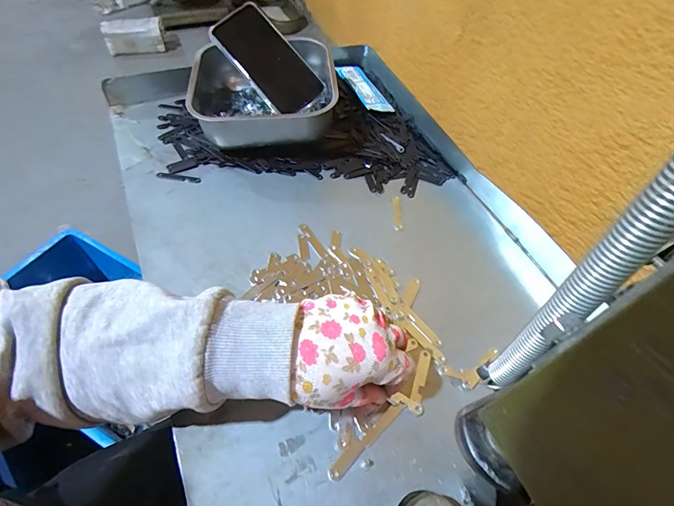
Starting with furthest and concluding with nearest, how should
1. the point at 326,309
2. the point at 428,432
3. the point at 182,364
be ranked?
the point at 428,432
the point at 326,309
the point at 182,364

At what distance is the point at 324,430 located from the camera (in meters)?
0.309

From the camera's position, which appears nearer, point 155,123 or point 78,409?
point 78,409

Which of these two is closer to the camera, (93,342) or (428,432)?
(93,342)

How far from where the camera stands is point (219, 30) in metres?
0.512

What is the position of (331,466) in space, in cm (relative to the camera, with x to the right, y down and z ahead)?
(-0.4, 16.3, 29.4)

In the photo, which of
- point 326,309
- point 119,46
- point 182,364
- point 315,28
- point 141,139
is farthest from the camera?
point 315,28

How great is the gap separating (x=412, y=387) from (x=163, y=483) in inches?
12.10

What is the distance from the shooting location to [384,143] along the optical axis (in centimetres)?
51.5

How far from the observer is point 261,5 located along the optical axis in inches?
93.54

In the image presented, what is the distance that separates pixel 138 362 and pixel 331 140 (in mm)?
362

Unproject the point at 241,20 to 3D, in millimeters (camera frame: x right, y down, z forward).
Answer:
(-126, -305, 510)

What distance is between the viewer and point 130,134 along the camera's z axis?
50.2cm

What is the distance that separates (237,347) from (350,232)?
8.58 inches

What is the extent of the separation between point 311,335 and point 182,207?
0.864ft

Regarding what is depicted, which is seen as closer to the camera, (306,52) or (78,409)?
(78,409)

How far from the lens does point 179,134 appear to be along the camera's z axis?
0.513m

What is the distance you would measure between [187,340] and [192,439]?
10.7 cm

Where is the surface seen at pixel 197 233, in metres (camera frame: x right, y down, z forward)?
(-0.150, -0.021, 0.416)

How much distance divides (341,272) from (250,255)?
0.325 ft

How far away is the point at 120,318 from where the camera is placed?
256 mm

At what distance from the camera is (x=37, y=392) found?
0.244 meters

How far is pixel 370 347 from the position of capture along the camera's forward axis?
260 mm
